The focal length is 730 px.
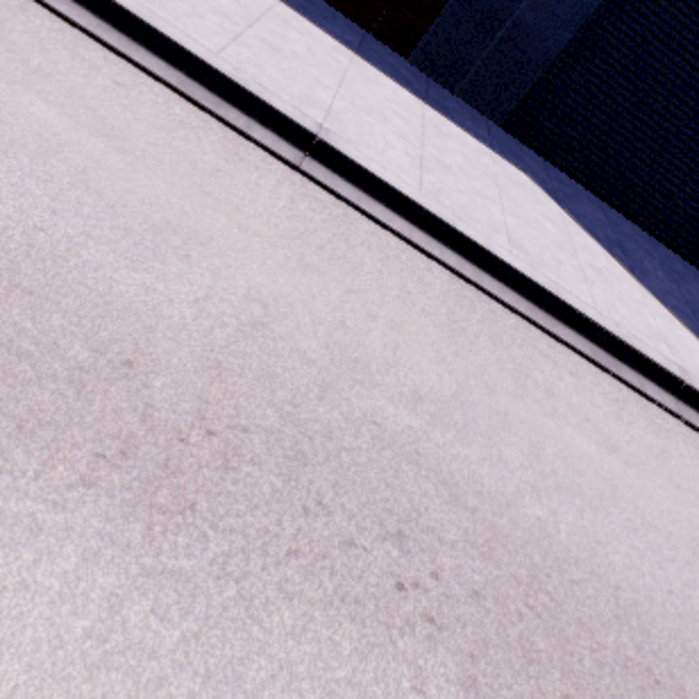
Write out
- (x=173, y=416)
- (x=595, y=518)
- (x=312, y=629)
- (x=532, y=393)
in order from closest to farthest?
1. (x=312, y=629)
2. (x=173, y=416)
3. (x=595, y=518)
4. (x=532, y=393)

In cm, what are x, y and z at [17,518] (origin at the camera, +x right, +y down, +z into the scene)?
(-131, 63, 317)

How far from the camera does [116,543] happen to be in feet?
11.0

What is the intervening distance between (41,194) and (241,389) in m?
1.74

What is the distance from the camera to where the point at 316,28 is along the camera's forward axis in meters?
9.66

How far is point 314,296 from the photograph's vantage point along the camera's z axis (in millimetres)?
5509

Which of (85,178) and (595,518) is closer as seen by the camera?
(85,178)

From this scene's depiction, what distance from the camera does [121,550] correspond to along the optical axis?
132 inches

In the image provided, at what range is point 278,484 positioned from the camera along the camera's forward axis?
4083mm

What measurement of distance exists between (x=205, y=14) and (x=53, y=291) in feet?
15.7

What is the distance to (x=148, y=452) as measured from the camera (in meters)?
3.74

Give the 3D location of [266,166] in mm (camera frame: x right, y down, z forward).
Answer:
(-747, -1700, 6498)

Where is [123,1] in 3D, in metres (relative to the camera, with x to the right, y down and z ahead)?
(-2.10, -3.26, 6.45)

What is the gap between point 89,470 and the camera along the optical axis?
11.5ft

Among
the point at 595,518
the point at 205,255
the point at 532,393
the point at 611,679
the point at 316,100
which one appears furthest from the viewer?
the point at 316,100

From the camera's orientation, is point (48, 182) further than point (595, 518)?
No

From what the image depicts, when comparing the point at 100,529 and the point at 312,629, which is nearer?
the point at 100,529

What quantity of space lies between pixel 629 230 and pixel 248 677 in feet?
35.6

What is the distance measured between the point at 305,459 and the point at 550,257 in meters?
5.29

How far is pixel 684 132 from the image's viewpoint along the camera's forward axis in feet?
39.8

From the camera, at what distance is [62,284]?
4.13 m

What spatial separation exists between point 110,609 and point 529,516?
2995 millimetres

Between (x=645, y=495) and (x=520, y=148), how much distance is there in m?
7.09
